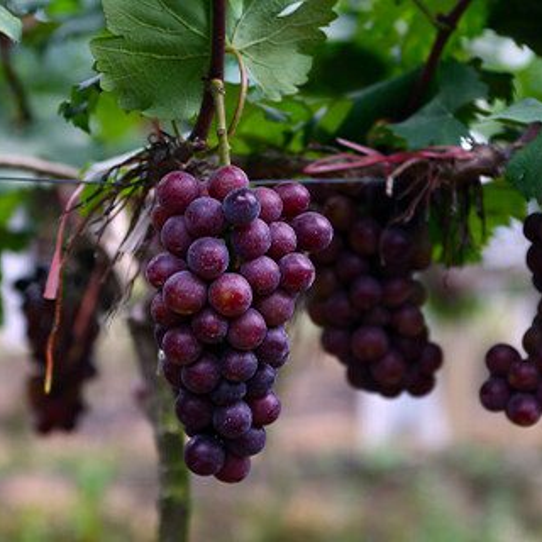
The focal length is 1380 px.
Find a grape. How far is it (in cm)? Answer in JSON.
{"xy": [227, 305], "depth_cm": 70.1}
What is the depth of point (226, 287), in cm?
70.1
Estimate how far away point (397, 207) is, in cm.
93.2
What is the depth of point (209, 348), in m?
0.72
